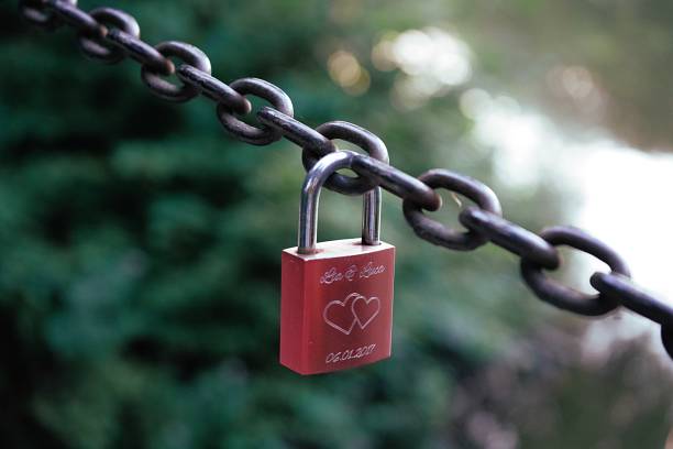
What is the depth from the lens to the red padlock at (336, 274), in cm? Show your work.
Opposite edges: (338, 150), (336, 371)
Real size across the line of sight: about 6.6 cm
Size in the image = sqrt((338 - 336)^2 + (371 - 150)^2) = 221 px
Focal length: about 1260 px
Depth = focal length * real size / size in the image = 1260 * 6.6 / 221 = 37.6 cm
